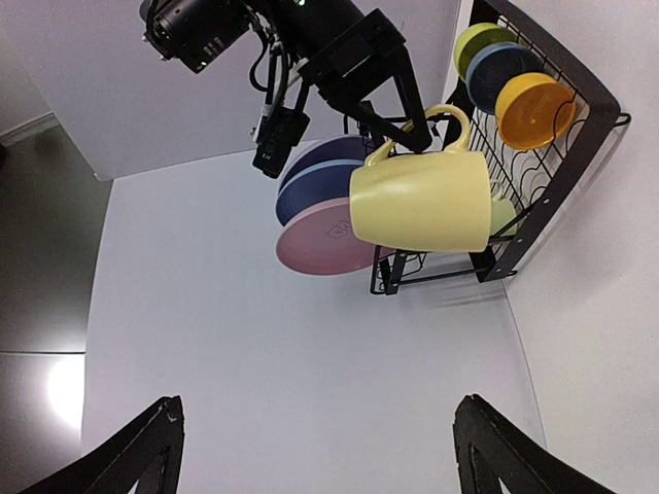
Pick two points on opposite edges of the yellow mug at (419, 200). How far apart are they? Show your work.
Real size ≈ 10.5 cm
Endpoints: (350, 217), (490, 183)
Apparent size = √((490 - 350)² + (217 - 183)²) = 144 px
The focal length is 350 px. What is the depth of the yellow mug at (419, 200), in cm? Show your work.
Distance = focal length · real size / apparent size = 350 · 10.5 / 144 = 25.5 cm
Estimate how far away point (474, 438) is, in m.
0.080
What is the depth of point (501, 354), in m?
0.587
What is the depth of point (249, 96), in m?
0.771
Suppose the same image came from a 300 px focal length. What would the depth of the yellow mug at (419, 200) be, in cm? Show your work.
Distance = focal length · real size / apparent size = 300 · 10.5 / 144 = 21.9 cm
